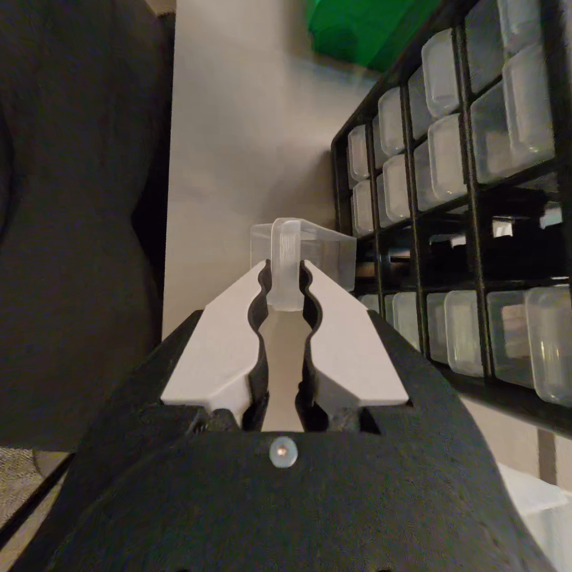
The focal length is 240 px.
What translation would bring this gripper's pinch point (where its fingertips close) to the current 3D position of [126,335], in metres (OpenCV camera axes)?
(-0.158, 0.064, 0.084)

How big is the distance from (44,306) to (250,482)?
0.27 m

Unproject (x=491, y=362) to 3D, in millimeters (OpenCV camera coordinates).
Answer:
(126, 47, 147)

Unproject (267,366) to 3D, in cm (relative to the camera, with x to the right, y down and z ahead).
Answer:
(-2.0, 8.5, 25.2)

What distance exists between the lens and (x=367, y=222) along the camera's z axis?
24.9 centimetres

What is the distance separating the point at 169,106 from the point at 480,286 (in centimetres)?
33.3

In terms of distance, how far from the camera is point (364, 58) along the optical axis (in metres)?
0.32

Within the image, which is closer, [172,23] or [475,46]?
[475,46]

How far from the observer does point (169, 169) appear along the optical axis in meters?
0.26

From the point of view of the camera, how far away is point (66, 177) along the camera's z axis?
221mm

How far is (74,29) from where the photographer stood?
0.23m

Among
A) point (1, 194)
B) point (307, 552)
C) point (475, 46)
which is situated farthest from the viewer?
point (1, 194)

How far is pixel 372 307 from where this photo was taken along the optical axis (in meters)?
0.25

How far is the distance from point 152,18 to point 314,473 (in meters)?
0.43

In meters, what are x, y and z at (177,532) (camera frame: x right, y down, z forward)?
(-0.018, 0.040, 0.039)

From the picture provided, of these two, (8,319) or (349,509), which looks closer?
(349,509)

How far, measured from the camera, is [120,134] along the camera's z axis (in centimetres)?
23.9

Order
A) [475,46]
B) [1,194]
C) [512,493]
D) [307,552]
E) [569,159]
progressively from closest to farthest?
[307,552]
[569,159]
[475,46]
[1,194]
[512,493]

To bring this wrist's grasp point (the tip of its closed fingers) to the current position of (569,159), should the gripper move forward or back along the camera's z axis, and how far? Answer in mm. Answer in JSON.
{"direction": "back", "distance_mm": 46}

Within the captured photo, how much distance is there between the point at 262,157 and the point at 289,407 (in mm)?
288

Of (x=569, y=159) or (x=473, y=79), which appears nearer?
(x=569, y=159)

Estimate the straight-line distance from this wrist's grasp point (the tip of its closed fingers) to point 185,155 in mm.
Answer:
190

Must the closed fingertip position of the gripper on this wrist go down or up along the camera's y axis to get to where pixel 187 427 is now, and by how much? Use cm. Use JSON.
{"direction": "down", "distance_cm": 4.8}

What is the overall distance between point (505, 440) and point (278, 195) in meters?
0.50

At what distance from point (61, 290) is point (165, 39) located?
0.29 meters

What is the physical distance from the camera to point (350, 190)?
0.28 m

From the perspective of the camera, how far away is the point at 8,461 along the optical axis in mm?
693
